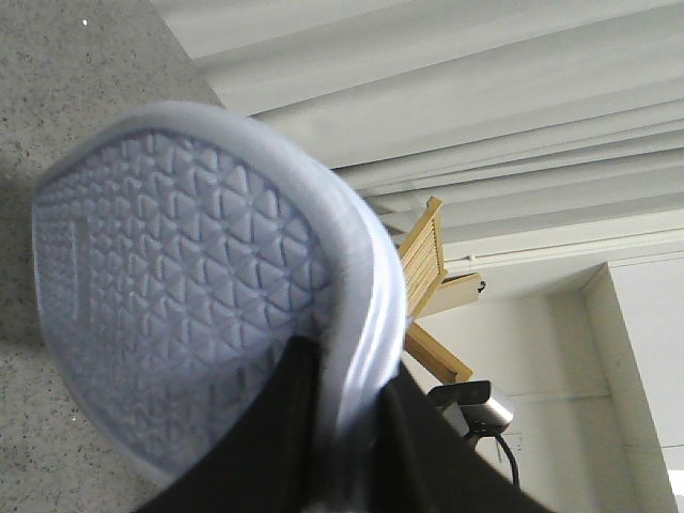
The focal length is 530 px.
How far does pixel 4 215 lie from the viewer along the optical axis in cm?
31.3

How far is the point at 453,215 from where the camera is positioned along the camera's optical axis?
1160 mm

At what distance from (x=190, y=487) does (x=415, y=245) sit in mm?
906

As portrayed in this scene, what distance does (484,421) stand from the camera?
402 millimetres

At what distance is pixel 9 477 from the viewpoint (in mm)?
289

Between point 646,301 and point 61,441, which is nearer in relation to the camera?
point 61,441

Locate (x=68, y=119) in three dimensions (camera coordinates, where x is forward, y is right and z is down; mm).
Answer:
(384, -198, -84)

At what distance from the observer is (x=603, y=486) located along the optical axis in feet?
4.288

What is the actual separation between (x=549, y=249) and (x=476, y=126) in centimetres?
58.9

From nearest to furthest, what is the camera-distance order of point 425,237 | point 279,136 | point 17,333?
1. point 279,136
2. point 17,333
3. point 425,237

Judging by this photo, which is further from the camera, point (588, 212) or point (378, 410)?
point (588, 212)

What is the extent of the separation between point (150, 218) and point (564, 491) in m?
1.486

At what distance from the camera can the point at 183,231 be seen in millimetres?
133

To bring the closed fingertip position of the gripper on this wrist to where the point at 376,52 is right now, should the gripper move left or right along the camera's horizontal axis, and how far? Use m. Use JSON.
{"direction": "right", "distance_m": 0.042}

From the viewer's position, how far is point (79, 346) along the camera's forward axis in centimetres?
16.6

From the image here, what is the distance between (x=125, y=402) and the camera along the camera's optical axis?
0.149 m

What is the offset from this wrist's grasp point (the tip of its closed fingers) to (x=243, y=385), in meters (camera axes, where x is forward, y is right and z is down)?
(0.003, -0.022, 0.001)

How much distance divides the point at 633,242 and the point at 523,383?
50.0 centimetres

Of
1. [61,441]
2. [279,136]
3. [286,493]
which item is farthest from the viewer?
[61,441]

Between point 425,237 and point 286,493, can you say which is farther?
point 425,237

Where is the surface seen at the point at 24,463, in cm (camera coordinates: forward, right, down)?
(30.1, -18.1, 12.9)

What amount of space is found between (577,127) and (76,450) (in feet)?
2.642

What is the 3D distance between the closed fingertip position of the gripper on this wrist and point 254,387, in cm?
1.9

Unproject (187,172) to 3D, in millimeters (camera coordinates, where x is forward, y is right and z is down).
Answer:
(132, -39, -16)

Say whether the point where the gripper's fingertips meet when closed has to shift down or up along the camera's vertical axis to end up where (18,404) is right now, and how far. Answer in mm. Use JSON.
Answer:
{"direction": "down", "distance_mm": 63}

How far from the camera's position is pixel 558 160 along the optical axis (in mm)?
946

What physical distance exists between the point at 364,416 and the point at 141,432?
3.24 inches
